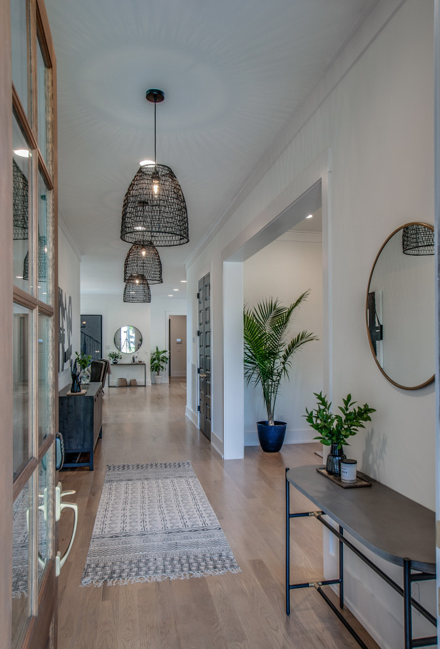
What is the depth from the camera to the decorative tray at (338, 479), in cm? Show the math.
Opposite edges: (318, 473), (371, 482)
Real size across the view ≈ 22.5 cm
Apparent size = √((371 - 318)² + (482 - 473)²) = 54 px
Focal length ≈ 470 px
Depth = focal length × real size / apparent size = 470 × 22.5 / 54 = 195.8 cm
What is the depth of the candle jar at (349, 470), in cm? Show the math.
Opposite edges: (348, 458), (348, 482)
Real size across the view ≈ 10.1 cm
Apparent size = 482 - 458 = 24 px
Depth = focal length × real size / apparent size = 470 × 10.1 / 24 = 197.8 cm
